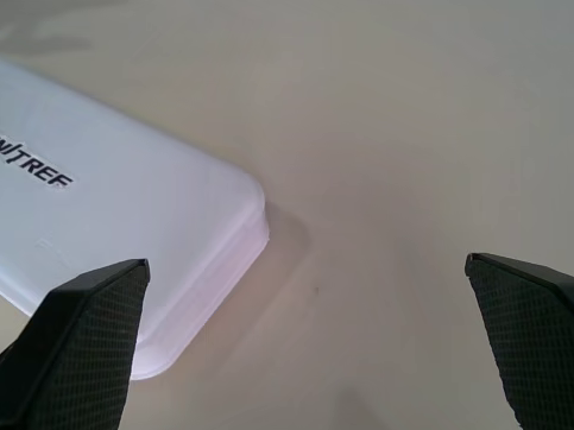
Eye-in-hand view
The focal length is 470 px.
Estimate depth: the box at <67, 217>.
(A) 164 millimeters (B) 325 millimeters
A

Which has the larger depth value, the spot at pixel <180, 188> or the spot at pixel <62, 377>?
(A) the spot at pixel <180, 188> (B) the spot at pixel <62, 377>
A

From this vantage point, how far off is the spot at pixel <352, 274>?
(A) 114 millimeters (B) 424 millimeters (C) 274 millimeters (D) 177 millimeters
D

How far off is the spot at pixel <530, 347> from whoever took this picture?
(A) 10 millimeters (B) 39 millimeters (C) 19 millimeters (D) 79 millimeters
D

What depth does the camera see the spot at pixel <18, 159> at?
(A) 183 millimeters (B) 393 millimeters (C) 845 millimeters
A

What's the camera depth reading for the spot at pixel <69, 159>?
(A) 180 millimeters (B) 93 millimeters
A

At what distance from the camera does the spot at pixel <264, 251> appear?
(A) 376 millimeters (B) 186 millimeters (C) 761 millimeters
B

